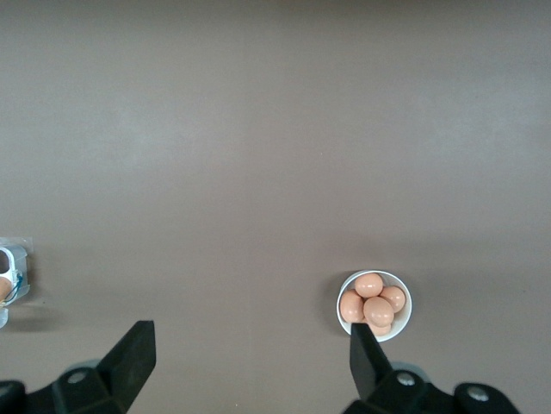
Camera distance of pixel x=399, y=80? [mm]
It's roughly 528 mm from the lens.

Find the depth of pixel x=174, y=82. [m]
0.536 m from the camera.

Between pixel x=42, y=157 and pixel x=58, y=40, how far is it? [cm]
It's about 19.0 cm.

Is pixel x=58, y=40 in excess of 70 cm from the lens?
no

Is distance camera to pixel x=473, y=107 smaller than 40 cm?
no

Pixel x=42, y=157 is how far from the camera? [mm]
About 555 mm.

